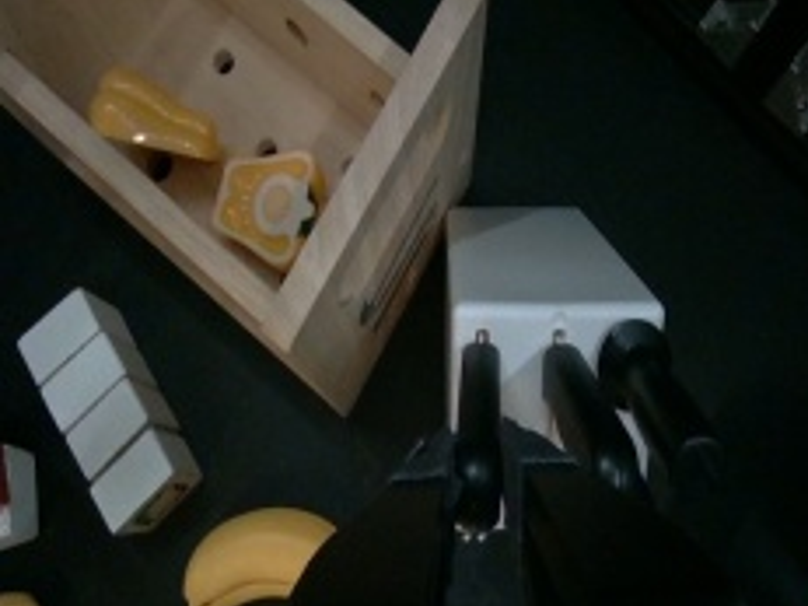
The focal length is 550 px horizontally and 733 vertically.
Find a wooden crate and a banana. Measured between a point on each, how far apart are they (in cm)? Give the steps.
Wooden crate: pixel (243, 36), depth ≈ 30.5 cm
Banana: pixel (264, 551), depth ≈ 26.1 cm
Difference in the image plane ≈ 20.7 cm
Depth difference = 30.5 - 26.1 = 4.4 cm
Straight-line distance = √(difference in the image plane² + depth difference²) = √(20.7² + 4.4²) = 21.2 cm
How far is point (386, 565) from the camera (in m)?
0.084
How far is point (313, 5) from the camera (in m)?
0.246
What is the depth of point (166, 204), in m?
0.236
